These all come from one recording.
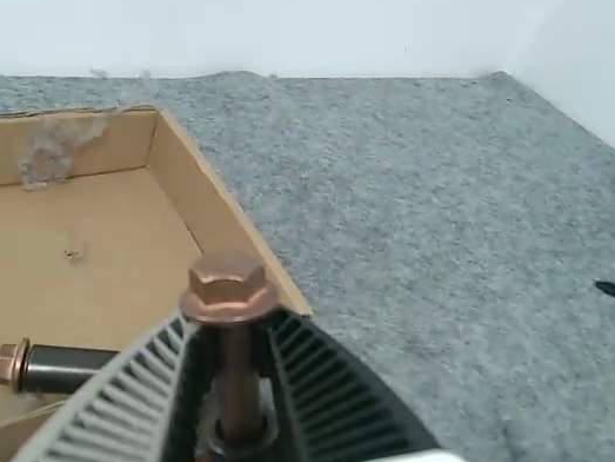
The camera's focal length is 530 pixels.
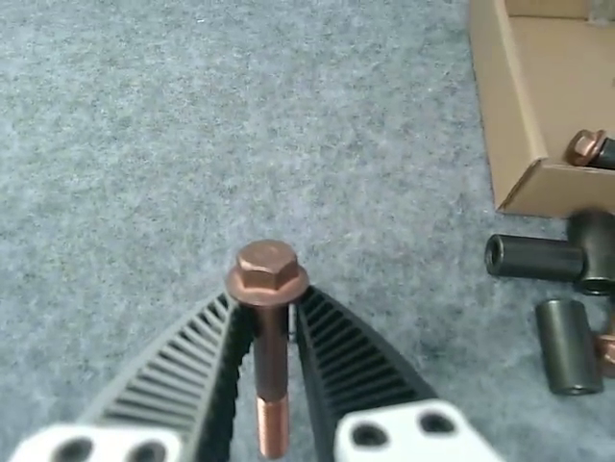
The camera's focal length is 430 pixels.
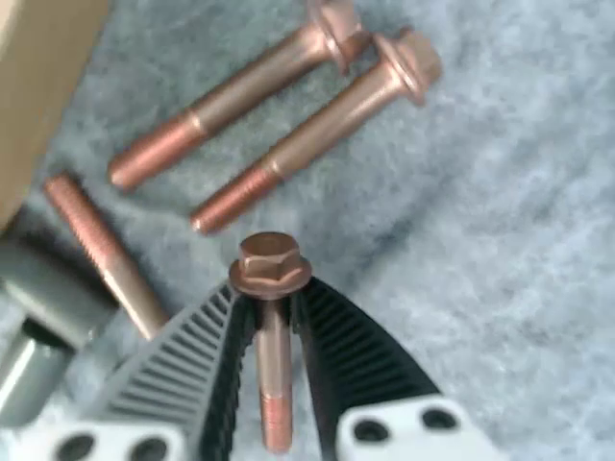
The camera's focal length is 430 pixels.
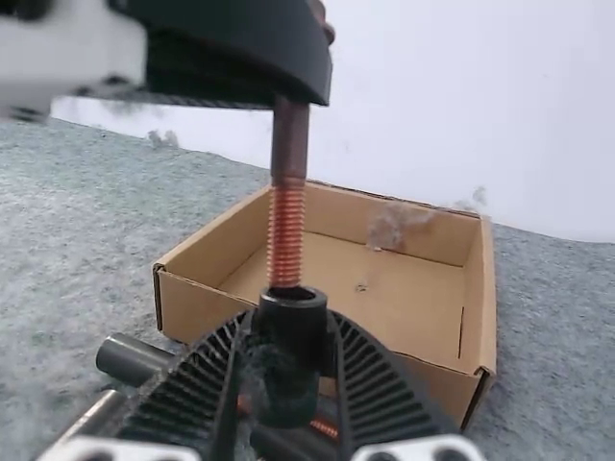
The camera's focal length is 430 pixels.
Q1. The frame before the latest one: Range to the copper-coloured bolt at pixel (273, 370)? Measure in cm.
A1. Roughly 12.6 centimeters from the viewpoint.

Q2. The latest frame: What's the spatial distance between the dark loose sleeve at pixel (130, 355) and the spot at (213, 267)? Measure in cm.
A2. That's roughly 8.3 centimeters.

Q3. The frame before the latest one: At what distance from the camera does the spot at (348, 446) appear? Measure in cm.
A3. The depth is 7.0 centimeters.

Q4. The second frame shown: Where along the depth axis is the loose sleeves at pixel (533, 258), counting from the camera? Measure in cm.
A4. Depth: 18.3 centimeters.

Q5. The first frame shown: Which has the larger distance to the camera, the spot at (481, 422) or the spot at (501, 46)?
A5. Looks like the spot at (501, 46).

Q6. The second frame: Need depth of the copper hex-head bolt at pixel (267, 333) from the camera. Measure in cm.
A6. Around 11.8 centimeters.

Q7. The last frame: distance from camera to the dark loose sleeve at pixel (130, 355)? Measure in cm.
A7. Close to 20.1 centimeters.

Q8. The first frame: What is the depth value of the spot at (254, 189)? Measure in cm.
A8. Roughly 39.9 centimeters from the viewpoint.

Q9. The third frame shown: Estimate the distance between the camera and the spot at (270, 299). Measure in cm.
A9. It's roughly 11.1 centimeters from the lens.

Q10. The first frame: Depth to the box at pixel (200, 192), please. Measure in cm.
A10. Approximately 33.6 centimeters.

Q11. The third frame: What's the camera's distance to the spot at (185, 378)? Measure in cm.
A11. Looks like 8.9 centimeters.

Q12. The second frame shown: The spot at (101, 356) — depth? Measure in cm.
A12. Depth: 18.2 centimeters.

